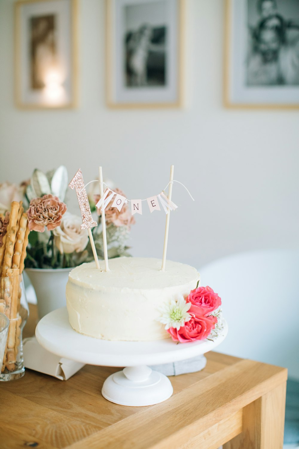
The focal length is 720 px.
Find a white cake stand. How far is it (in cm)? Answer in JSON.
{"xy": [121, 355], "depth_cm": 100.9}
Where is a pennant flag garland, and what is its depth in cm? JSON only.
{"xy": [136, 202], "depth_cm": 113.0}
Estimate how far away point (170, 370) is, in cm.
119.7
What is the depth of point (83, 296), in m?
1.08
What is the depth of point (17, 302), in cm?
118.7
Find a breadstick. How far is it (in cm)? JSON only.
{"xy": [13, 308], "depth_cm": 118.0}
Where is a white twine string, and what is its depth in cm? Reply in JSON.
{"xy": [142, 200], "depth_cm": 108.1}
